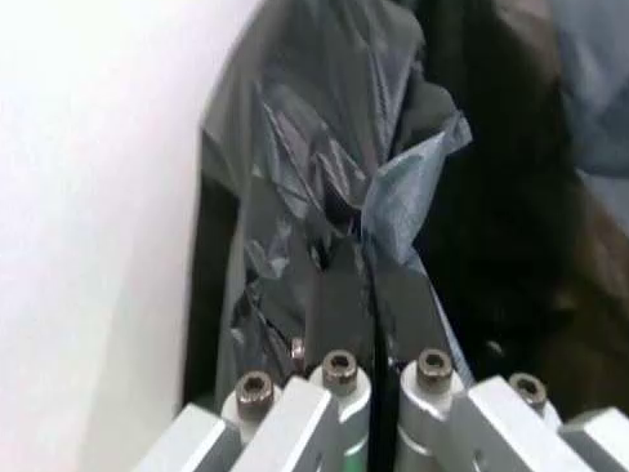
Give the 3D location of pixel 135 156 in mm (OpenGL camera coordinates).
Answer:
(-126, 42, -301)

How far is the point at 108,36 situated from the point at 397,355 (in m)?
0.258

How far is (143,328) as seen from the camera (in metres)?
0.346

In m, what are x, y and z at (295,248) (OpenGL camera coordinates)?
(-0.005, -0.003, -0.133)

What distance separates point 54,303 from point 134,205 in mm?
81

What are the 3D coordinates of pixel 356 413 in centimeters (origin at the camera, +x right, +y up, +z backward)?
(0.9, -2.8, -8.6)

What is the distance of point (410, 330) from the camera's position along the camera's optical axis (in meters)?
0.101

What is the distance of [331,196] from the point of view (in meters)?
0.137

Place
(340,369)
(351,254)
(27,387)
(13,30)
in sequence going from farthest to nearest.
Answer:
(27,387) → (13,30) → (351,254) → (340,369)

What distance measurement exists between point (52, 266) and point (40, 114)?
0.270 feet

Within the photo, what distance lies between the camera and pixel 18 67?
0.258m

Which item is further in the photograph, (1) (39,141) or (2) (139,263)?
(2) (139,263)

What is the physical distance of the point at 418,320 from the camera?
0.105 meters

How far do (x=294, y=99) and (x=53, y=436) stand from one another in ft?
1.090

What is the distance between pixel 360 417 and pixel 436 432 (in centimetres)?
1.6

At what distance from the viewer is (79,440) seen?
1.171 feet

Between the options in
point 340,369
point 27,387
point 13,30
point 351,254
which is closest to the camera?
point 340,369

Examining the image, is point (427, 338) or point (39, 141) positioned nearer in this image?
point (427, 338)

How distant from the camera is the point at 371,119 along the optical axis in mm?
141

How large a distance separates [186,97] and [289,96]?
0.178 m

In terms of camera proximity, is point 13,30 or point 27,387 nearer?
point 13,30

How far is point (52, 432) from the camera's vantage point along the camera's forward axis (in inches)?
13.60

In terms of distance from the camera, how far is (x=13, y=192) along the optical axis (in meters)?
0.278
